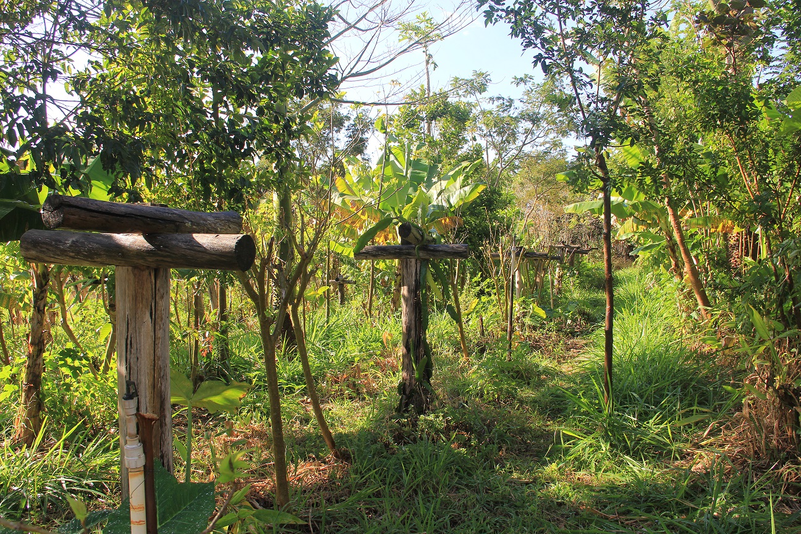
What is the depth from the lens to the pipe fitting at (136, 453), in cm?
132.2
